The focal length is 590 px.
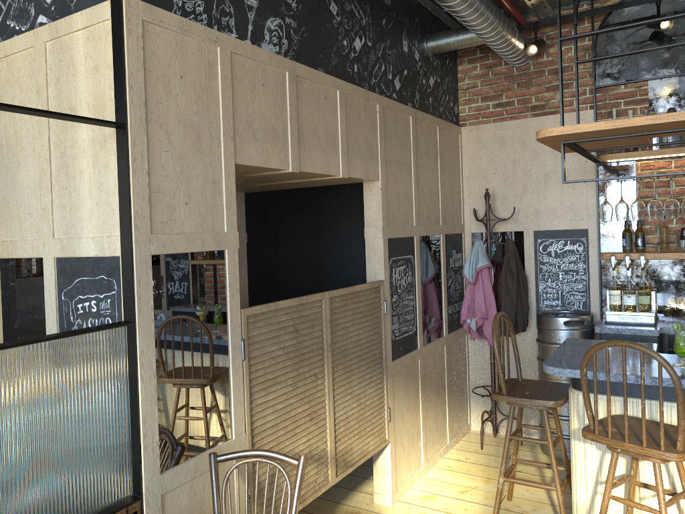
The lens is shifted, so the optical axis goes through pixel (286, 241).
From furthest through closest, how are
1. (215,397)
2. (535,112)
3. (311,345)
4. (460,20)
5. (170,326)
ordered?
(535,112) → (460,20) → (311,345) → (215,397) → (170,326)

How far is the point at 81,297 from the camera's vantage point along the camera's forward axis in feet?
7.10

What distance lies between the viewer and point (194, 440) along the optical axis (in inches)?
87.1

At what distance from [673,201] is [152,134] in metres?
2.51

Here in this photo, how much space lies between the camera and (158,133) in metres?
2.09

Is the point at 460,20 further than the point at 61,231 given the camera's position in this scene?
Yes

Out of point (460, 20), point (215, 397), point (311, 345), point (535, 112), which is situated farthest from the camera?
point (535, 112)

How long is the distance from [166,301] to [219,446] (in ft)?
2.12

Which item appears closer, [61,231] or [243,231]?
[61,231]

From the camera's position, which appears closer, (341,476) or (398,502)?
(341,476)

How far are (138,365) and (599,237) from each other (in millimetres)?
3670

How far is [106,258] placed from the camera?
2.08m

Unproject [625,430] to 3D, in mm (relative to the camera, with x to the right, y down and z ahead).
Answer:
(1443, 799, 2504)

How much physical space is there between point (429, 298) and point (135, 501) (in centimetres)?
276

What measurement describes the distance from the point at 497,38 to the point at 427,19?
638mm

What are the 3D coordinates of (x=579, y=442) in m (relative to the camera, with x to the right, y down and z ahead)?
(1.50, 1.03, 3.02)

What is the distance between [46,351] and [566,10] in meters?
4.40

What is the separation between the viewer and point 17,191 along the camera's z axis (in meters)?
2.38

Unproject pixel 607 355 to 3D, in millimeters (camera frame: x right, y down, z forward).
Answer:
(1391, 491, 2556)

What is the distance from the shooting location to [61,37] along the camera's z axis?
2.18m

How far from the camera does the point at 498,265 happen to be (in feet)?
15.6

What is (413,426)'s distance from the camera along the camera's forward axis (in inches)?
155

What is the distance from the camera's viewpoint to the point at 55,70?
7.25 ft
